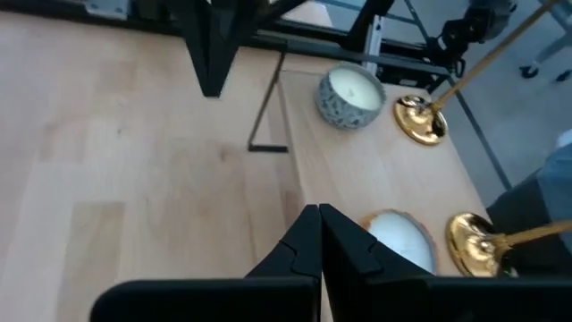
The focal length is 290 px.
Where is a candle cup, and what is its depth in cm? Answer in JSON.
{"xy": [350, 94], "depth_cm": 25.5}
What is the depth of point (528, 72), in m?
2.648
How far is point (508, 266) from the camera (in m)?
0.249
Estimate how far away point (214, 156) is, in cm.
38.6
